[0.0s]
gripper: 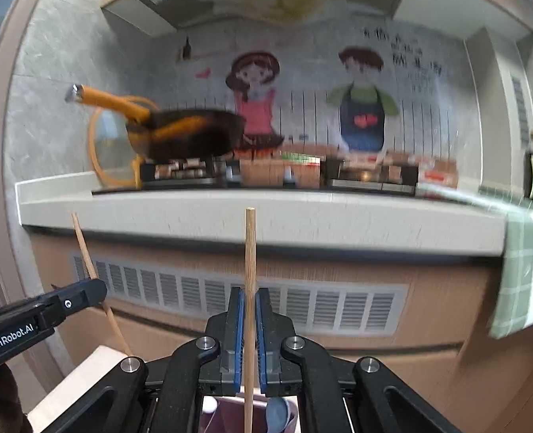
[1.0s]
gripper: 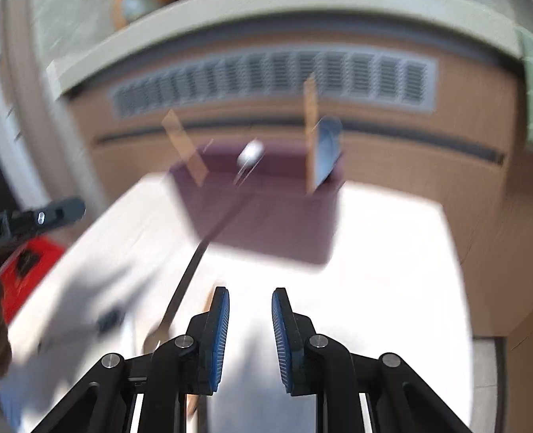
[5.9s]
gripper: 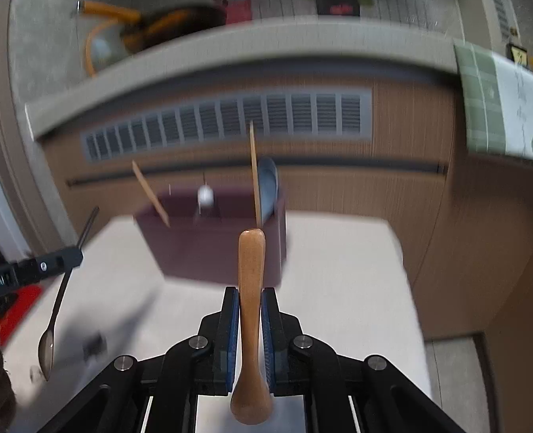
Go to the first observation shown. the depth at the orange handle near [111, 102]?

roughly 13.3 in

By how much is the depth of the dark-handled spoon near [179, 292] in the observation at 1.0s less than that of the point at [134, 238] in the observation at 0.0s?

3.3 in

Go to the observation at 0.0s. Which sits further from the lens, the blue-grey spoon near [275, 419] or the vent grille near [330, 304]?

the vent grille

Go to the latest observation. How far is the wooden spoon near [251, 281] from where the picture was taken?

roughly 4.5 in

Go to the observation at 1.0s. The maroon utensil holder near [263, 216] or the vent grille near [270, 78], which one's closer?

the maroon utensil holder

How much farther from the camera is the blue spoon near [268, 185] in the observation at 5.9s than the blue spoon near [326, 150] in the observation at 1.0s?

1.7 in

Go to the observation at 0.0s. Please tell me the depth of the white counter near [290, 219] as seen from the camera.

roughly 10.2 in

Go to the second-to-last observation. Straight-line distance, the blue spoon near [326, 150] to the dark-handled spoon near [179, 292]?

roughly 8.8 in

